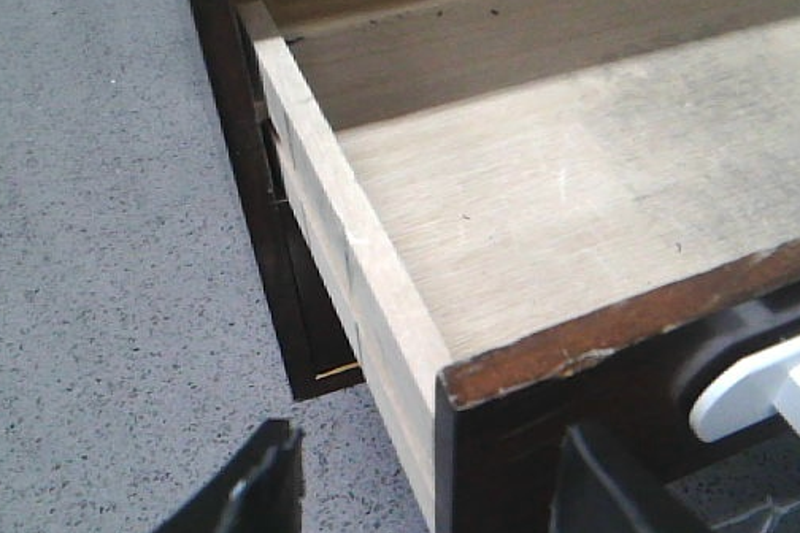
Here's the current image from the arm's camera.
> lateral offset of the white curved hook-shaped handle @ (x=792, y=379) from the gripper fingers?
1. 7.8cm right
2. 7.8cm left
1. 7.8cm right
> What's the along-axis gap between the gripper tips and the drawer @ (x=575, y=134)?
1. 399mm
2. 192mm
2. 192mm
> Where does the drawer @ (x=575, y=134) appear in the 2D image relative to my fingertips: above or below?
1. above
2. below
1. above
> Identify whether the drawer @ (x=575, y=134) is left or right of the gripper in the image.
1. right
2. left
1. right
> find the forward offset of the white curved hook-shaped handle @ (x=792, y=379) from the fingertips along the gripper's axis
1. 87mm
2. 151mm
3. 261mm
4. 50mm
4. 50mm
